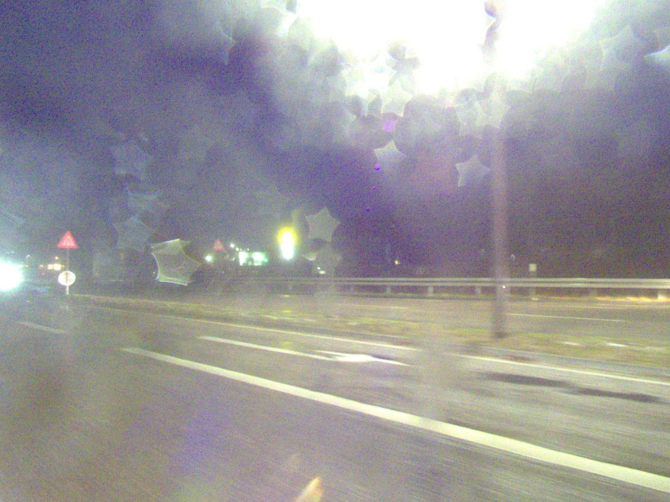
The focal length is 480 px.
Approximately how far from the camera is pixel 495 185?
8.16m

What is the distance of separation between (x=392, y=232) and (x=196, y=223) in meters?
26.4

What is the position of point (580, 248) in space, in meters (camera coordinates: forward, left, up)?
(19.08, -10.00, 0.09)

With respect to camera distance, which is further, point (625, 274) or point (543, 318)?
point (625, 274)

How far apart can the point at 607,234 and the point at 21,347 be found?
74.1 feet

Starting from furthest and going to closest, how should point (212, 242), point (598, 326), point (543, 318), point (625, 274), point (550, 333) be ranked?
point (212, 242) → point (625, 274) → point (543, 318) → point (598, 326) → point (550, 333)

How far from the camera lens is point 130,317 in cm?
1327

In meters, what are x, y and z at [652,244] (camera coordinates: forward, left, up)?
(20.02, -13.64, 0.30)

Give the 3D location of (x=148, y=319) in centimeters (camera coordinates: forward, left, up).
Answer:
(1281, 491, -175)

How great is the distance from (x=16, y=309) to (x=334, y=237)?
5968 cm

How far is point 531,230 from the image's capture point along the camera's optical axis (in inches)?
2780

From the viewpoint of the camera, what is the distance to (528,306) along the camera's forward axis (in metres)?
14.7

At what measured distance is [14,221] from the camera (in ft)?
68.9

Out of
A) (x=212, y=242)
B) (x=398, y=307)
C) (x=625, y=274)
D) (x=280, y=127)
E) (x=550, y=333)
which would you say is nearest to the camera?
(x=280, y=127)

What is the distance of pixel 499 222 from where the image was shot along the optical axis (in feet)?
25.8

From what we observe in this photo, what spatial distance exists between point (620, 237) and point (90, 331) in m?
20.9

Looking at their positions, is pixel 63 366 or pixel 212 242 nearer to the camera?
pixel 63 366

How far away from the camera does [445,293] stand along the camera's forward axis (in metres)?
20.3

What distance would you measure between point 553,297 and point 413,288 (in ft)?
26.9

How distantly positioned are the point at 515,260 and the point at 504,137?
15.8 meters

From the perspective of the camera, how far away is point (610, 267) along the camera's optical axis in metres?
18.8

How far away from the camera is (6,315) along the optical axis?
569 inches

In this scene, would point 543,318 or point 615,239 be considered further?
point 615,239
